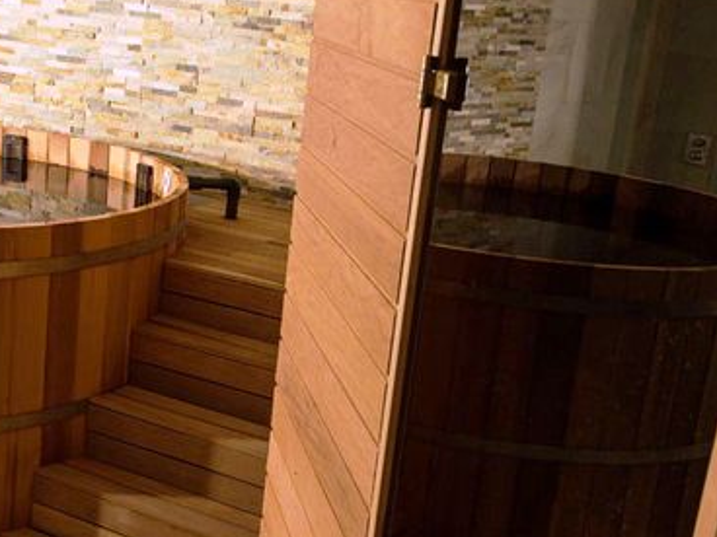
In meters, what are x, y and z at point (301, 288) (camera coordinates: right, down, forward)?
(-0.15, 0.05, 2.87)

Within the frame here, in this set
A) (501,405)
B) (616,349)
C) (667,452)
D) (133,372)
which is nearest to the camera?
(667,452)

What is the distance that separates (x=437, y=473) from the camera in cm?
199

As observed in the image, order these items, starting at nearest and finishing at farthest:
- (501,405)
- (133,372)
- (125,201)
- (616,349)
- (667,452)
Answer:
(667,452) < (616,349) < (501,405) < (133,372) < (125,201)

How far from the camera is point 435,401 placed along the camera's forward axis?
6.49ft

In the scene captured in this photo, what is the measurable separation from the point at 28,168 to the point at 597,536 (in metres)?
4.63

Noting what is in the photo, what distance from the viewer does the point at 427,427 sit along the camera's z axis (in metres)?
1.99

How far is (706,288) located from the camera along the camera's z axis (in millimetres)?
1207

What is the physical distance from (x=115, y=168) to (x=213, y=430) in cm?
212

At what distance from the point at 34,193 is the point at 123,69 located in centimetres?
126

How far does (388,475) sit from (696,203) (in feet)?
2.97

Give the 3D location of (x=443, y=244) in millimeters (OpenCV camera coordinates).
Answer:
(148, -43, 2031)

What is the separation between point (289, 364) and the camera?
2983 millimetres

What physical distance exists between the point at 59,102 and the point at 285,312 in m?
3.68

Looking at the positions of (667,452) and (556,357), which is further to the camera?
(556,357)

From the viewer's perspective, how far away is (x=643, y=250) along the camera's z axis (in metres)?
1.58

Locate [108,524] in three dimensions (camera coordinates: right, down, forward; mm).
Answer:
(-884, 909, 3881)

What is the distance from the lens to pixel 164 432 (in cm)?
404

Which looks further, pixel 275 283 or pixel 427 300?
pixel 275 283

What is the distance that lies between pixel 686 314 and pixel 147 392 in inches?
130

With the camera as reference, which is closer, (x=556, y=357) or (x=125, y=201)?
(x=556, y=357)

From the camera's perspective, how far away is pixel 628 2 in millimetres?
1474

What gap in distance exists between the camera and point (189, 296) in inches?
179
